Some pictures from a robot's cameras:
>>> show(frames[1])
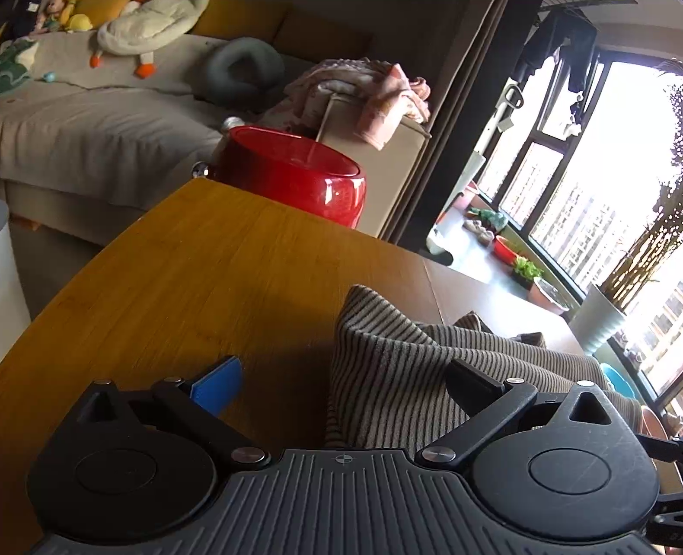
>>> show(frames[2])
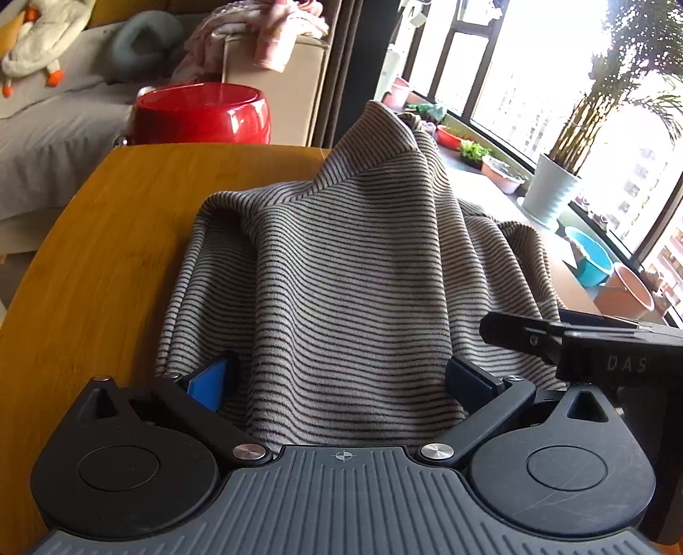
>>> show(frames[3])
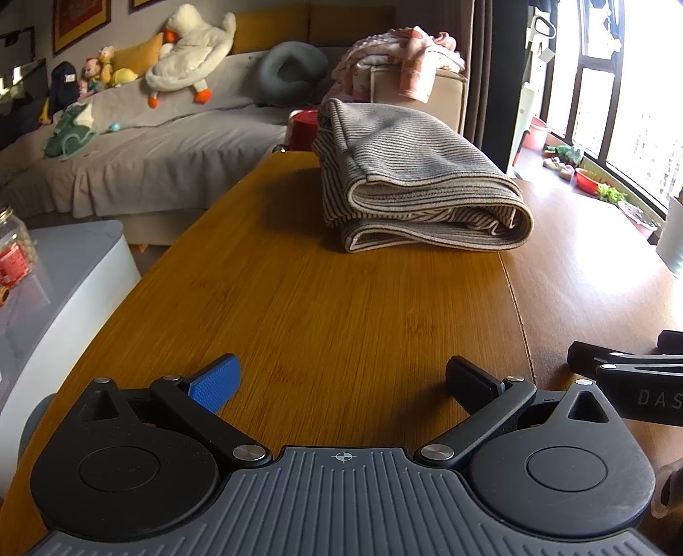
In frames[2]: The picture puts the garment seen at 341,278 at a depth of 7.3 inches.
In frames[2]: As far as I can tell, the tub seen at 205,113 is 14.7 inches from the camera.
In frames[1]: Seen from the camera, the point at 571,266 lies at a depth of 84.3 inches.
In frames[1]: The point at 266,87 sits 41.1 inches from the camera.
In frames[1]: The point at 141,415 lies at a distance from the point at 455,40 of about 42.6 inches.
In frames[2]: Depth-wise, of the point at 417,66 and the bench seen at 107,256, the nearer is the bench seen at 107,256.
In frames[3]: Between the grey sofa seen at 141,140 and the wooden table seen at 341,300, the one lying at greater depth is the grey sofa.
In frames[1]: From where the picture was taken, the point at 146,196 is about 27.6 inches away.
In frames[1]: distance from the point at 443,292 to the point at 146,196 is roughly 29.4 inches
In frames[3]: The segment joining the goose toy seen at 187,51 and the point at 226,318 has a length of 65.1 inches.
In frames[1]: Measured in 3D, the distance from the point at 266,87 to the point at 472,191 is 112.8 inches.
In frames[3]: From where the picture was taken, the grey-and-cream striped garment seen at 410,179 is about 8.5 inches away.
